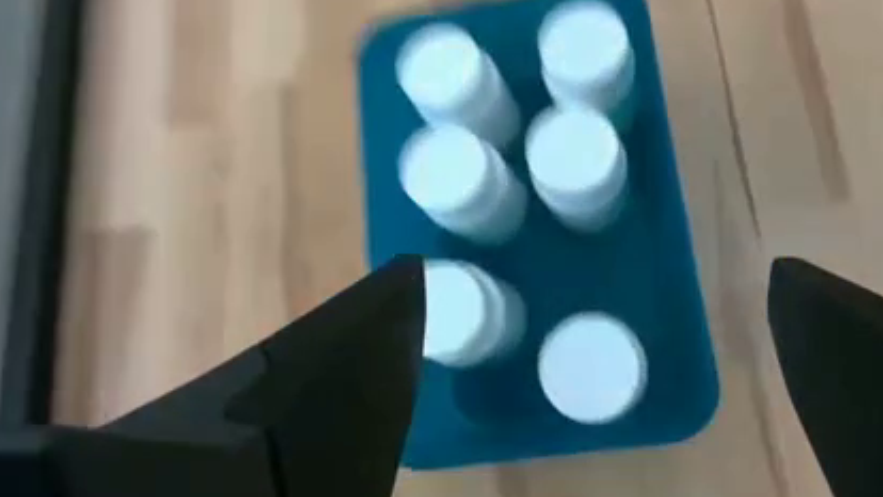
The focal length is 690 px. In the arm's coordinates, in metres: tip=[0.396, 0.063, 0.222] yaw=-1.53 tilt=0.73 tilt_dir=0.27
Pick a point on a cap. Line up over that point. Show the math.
Cap: pixel (589, 363)
Spot straight below the gripper: (649, 362)
Error right in the picture ≈ -0.020 m
Error up in the picture ≈ 0.000 m
Picture right, in the arm's axes = (cos(yaw), sin(yaw)) = (cos(-1.53), sin(-1.53)) = (0.041, -0.999)
Picture up, in the arm's axes = (-sin(yaw), cos(yaw)) = (0.999, 0.041)
Move = error right × picture right + error up × picture up = -0.020 × (0.041, -0.999) + 0.000 × (0.999, 0.041) = (-0.001, 0.020) m
New position = tip + move = (0.396, 0.063) + (-0.001, 0.020) = (0.395, 0.083) m
Length of the move = √((-0.001)² + 0.020²) = 0.02002 m
Lined up before moving (within 0.02 m)? 0.02002 ≥ 0.02, so no
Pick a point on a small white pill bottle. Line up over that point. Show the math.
Small white pill bottle: pixel (576, 152)
Spot straight below the gripper: (649, 362)
Error right in the picture ≈ -0.023 m
Error up in the picture ≈ 0.077 m
Picture right, in the arm's axes = (cos(yaw), sin(yaw)) = (cos(-1.53), sin(-1.53)) = (0.041, -0.999)
Picture up, in the arm's axes = (-sin(yaw), cos(yaw)) = (0.999, 0.041)
Move = error right × picture right + error up × picture up = -0.023 × (0.041, -0.999) + 0.077 × (0.999, 0.041) = (0.076, 0.026) m
New position = tip + move = (0.396, 0.063) + (0.076, 0.026) = (0.472, 0.089) m
Length of the move = √(0.076² + 0.026²) = 0.080 m
Lined up before moving (within 0.02 m)? 0.080 ≥ 0.02, so no
